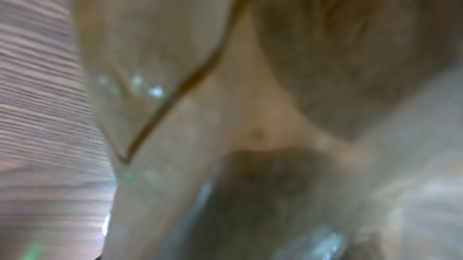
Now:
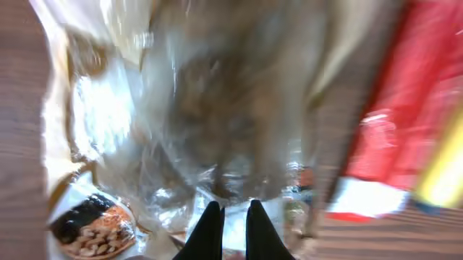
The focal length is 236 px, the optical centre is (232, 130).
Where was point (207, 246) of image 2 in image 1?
on the gripper
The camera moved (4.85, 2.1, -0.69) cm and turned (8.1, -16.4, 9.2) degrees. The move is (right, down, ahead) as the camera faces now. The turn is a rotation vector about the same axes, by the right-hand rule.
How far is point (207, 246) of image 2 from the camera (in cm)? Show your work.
Same point in image 1: it moves with the camera, so can't triangulate
Depth by eye ≈ 6.1 cm
